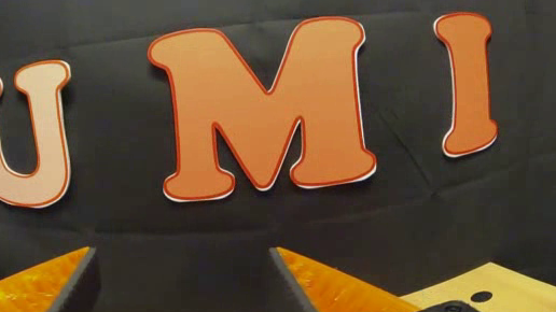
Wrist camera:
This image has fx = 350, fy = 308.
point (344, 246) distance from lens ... 508 mm
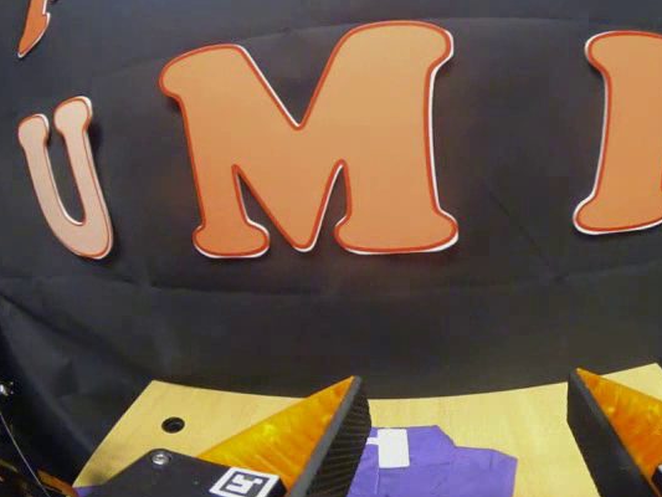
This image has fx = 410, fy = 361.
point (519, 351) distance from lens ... 589 mm
